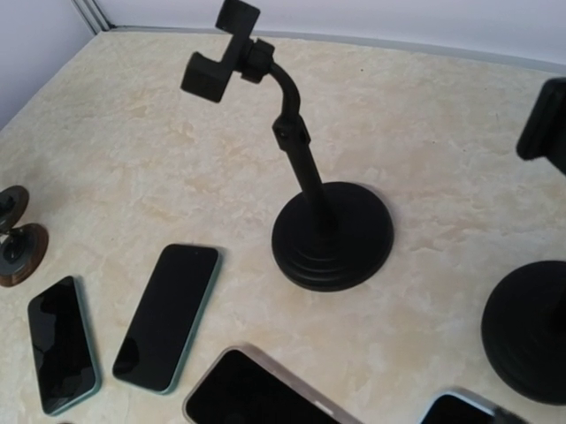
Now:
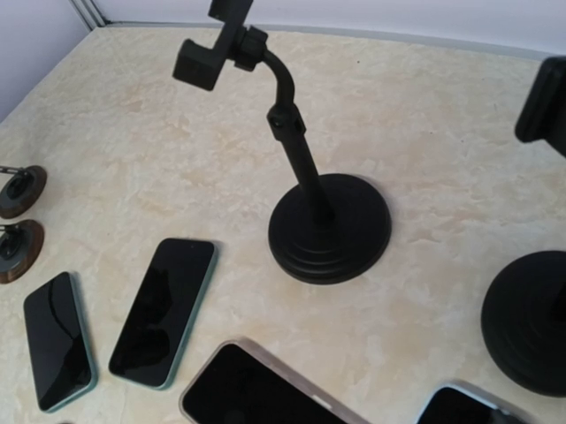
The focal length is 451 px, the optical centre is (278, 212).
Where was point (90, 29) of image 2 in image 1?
[95, 33]
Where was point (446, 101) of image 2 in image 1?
[448, 110]
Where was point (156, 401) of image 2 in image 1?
[159, 405]
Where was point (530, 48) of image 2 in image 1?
[533, 57]
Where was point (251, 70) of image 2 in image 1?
[258, 82]
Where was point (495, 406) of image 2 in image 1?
[494, 414]
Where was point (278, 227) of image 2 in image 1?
[281, 234]
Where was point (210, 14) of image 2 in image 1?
[217, 25]
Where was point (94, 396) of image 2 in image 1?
[98, 399]
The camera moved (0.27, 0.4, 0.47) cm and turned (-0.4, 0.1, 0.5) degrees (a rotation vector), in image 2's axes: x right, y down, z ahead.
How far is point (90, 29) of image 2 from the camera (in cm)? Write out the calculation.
Match in image 1: (95, 33)
Lens distortion: too large to triangulate
Depth by eye ~ 91.4 cm
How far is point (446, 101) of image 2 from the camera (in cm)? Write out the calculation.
Match in image 1: (448, 110)
Lens distortion: too large to triangulate
Depth by eye ~ 45.9 cm
